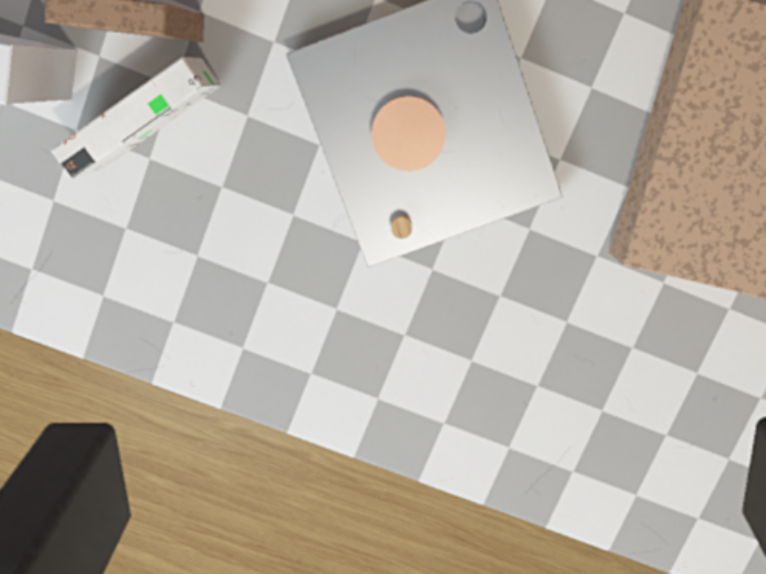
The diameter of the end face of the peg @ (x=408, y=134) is 3.5 centimetres.
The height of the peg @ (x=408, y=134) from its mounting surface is 0.8 centimetres.
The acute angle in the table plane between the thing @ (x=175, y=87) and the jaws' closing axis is 33°.
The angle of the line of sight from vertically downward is 14°.
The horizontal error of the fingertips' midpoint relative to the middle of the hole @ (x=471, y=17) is 8.5 centimetres.
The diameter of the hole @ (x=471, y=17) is 1.5 centimetres.
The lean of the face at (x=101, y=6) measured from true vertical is 90°.
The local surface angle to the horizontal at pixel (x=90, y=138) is 0°.
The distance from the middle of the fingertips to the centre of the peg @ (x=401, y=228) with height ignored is 2.0 centimetres.
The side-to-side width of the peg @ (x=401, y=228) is 1.1 centimetres.
